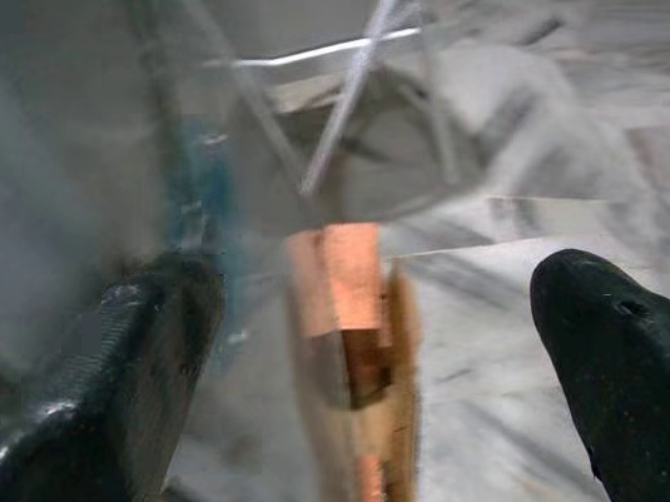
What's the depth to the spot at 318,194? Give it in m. 1.166
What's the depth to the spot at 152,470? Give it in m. 0.075
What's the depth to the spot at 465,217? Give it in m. 1.069
